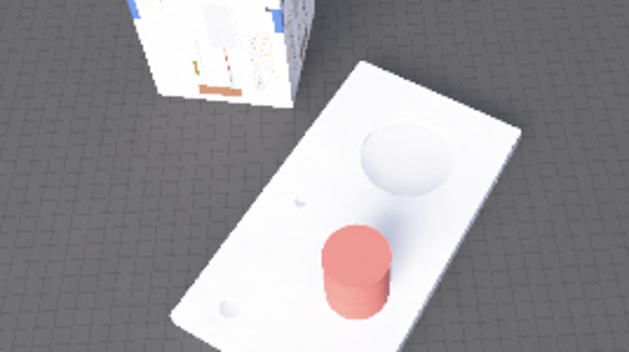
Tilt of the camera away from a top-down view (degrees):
33
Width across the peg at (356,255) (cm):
3.1
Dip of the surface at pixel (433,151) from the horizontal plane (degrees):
1
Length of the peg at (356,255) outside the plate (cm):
3.5
